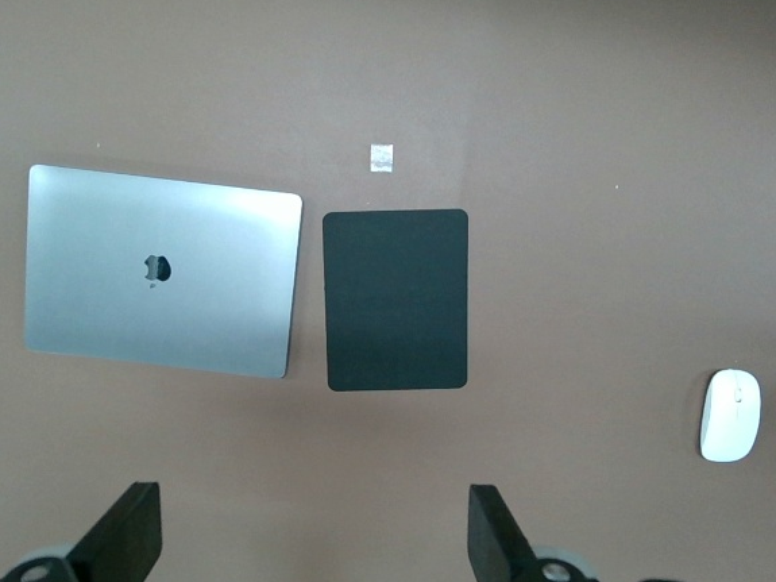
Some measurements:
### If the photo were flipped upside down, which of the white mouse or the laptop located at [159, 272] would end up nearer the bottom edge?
the laptop

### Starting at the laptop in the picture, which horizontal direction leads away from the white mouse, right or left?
left

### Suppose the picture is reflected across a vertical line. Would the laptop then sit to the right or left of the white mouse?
right

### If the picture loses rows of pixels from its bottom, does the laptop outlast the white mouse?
yes

